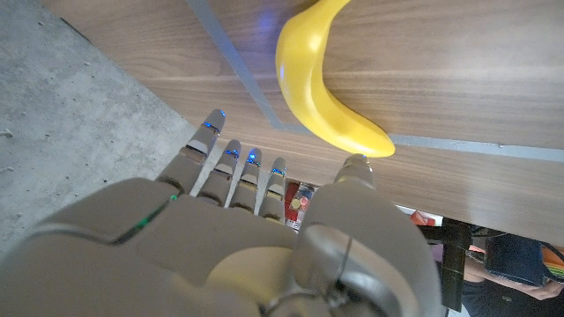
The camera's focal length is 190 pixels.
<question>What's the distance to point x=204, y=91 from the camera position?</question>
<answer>0.271 m</answer>
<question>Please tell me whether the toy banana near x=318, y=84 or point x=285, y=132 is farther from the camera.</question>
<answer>point x=285, y=132</answer>
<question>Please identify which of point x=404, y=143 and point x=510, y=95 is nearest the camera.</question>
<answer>point x=510, y=95</answer>
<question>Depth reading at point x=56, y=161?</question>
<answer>0.261 m</answer>
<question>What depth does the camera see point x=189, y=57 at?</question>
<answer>0.216 m</answer>
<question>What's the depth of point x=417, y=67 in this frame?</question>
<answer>0.135 m</answer>
